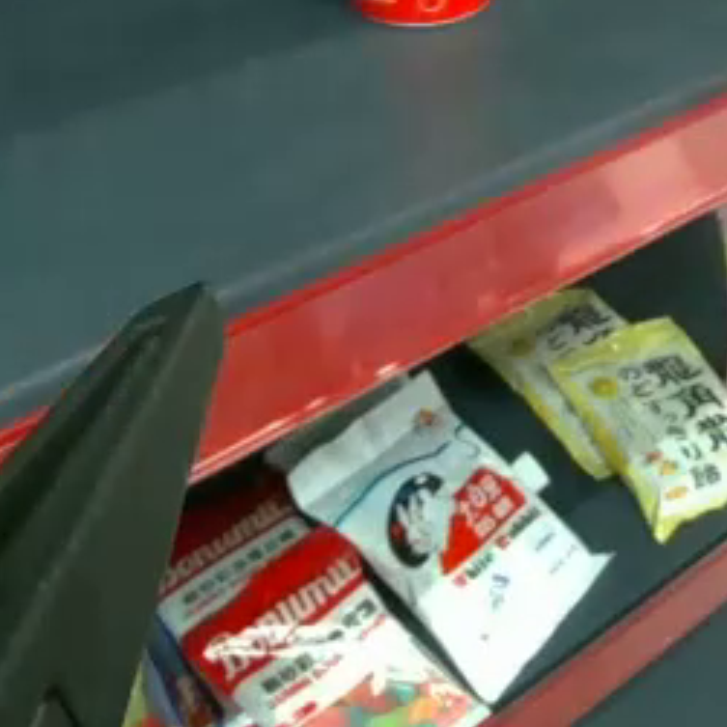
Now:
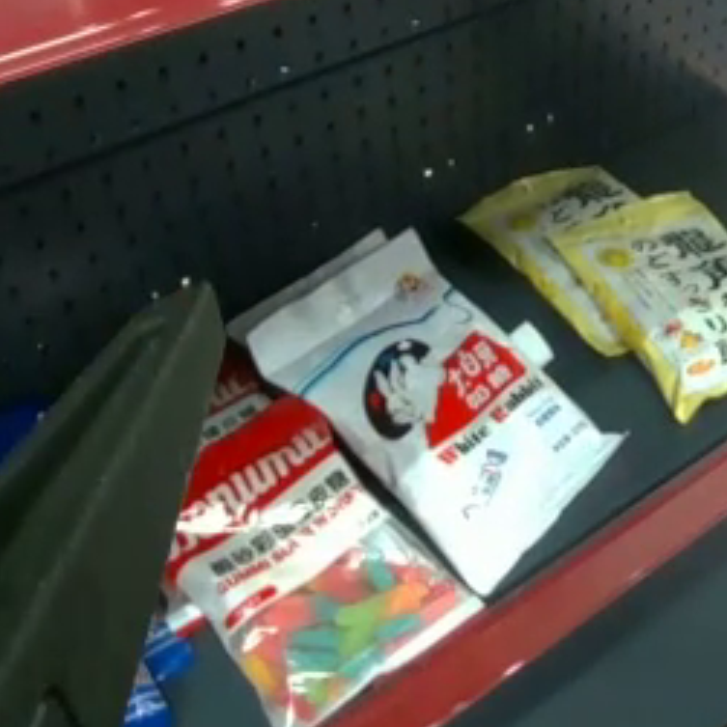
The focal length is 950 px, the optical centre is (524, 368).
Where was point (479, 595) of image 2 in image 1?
[486, 703]
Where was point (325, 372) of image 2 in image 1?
[354, 504]
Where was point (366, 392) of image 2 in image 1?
[389, 523]
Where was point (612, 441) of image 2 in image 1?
[600, 562]
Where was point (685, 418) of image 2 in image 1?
[663, 539]
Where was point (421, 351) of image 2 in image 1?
[435, 484]
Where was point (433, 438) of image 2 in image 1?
[446, 565]
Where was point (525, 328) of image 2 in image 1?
[525, 458]
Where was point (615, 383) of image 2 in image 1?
[604, 504]
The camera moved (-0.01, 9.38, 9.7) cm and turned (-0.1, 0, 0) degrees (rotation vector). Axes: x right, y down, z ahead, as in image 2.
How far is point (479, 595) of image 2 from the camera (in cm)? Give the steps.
Same point in image 1: (486, 703)
Lens distortion: small
Corrected for the turn = (486, 703) rotated by (0.1, 0, 0) degrees = (486, 701)
Disparity in y = 701 − 595 = 106 px
Pixels from centre = 701 − 368 = 333 px
Depth = (focal length × move down − pixels from centre × move ahead) ÷ disparity = (950 × 9.38 − 333 × 9.7) ÷ 106 = (8911 − 3230.1) ÷ 106 = 5680.9 ÷ 106 = 53.6 cm
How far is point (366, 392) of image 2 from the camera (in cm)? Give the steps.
Same point in image 1: (389, 523)
Lens distortion: small
Corrected for the turn = (389, 523) rotated by (0.1, 0, 0) degrees = (389, 521)
Disparity in y = 521 − 392 = 129 px
Pixels from centre = 521 − 368 = 153 px
Depth = (focal length × move down − pixels from centre × move ahead) ÷ disparity = (950 × 9.38 − 153 × 9.7) ÷ 129 = (8911 − 1484.1) ÷ 129 = 7426.9 ÷ 129 = 57.6 cm
